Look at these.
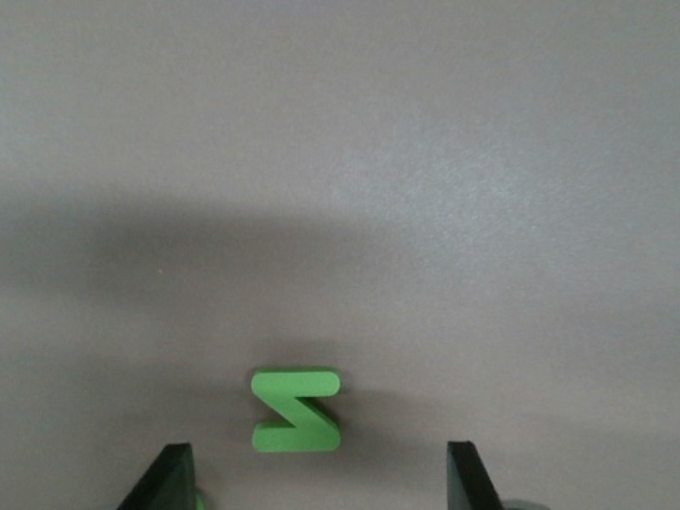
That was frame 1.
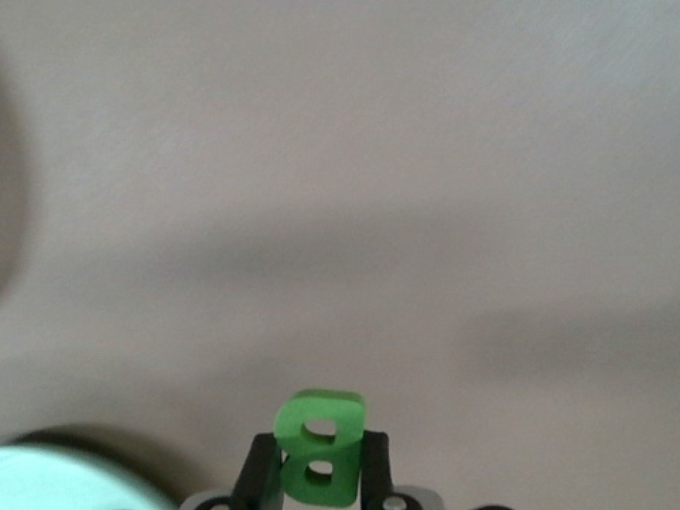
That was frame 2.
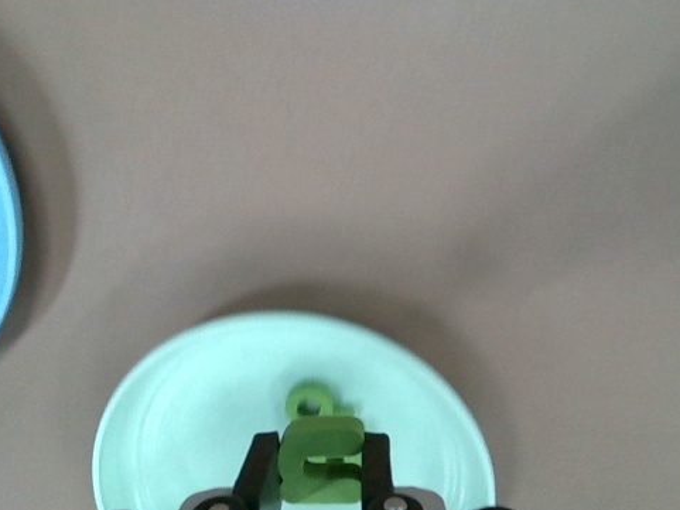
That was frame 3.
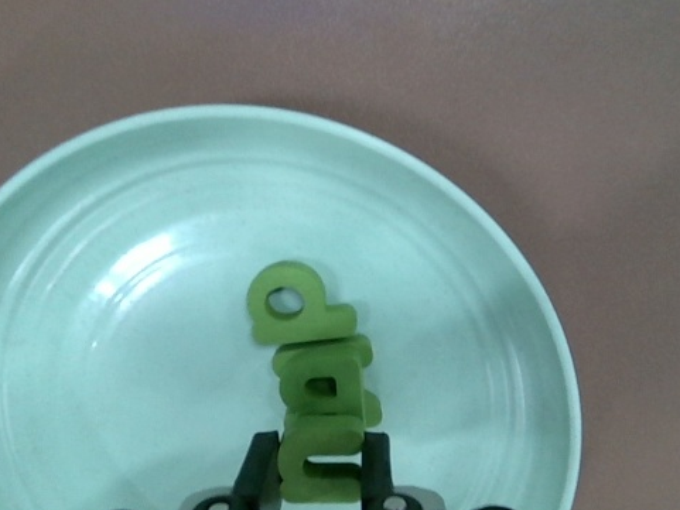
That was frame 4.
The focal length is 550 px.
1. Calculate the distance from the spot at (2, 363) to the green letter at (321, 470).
10.8 cm
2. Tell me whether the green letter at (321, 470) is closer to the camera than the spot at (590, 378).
yes
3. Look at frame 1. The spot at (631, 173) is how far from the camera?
20.1 cm
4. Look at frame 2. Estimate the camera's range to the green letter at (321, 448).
14.6 cm
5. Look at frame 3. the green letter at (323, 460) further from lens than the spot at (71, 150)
no
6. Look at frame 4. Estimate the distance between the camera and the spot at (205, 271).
17.3 cm
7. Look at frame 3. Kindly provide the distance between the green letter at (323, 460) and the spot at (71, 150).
19.3 cm
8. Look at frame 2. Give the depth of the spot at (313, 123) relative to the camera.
23.4 cm
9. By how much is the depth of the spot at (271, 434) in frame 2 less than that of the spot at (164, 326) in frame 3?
12.1 cm
